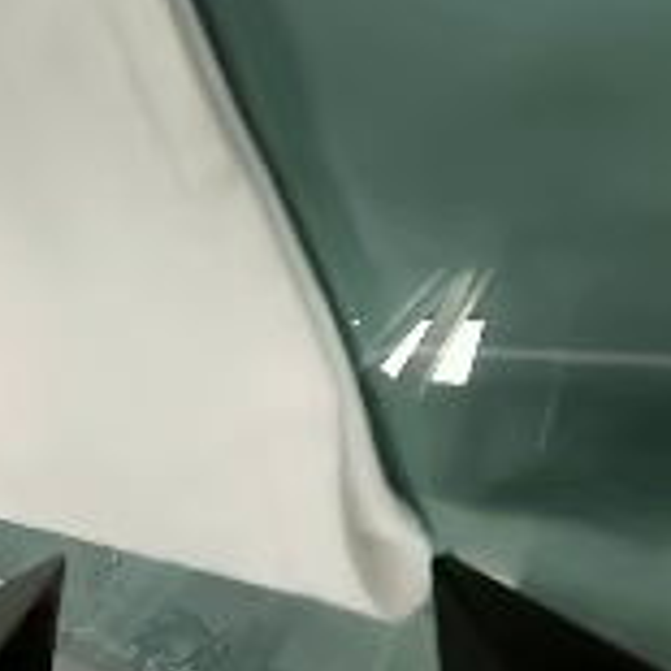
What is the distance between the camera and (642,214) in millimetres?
128

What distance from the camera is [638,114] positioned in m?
0.121

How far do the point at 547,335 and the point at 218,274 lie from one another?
56 mm

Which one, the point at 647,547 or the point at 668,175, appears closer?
the point at 668,175

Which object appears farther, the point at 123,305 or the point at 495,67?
the point at 123,305

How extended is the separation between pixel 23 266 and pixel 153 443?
0.046m

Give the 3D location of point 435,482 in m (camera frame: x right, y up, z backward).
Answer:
(0.017, -0.026, -0.176)

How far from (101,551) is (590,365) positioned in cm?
16.7

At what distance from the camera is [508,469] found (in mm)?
165

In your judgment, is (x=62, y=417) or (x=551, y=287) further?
(x=62, y=417)

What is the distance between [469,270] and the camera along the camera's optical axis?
147 mm

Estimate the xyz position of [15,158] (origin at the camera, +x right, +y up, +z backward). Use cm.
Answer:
(-6.0, 3.3, -18.3)

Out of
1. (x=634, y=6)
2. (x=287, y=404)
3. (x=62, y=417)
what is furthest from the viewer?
(x=62, y=417)

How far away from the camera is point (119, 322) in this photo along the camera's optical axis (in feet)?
0.632

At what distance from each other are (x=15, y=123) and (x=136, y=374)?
2.12 inches

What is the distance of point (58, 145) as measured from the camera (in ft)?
0.572

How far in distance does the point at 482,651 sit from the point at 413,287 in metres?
0.063

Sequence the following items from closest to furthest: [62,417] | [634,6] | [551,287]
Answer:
1. [634,6]
2. [551,287]
3. [62,417]

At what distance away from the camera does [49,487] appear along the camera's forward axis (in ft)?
0.808

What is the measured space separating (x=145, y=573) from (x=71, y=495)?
33 millimetres

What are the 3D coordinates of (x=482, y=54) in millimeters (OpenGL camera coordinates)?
(18, 34, -124)

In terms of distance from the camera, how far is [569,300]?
5.54 inches

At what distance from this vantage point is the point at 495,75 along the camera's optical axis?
0.412ft
